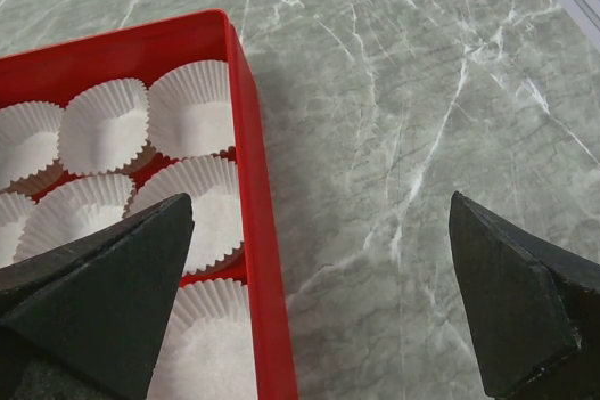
the red box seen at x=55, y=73 left-right relation to gripper: left
